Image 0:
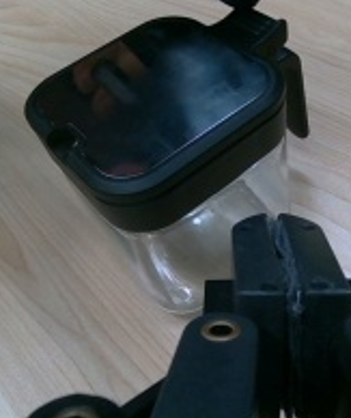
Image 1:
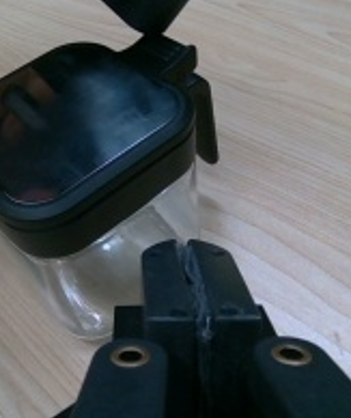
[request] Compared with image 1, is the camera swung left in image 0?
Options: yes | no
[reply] yes
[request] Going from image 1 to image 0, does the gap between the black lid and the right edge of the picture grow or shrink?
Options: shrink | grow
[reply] shrink
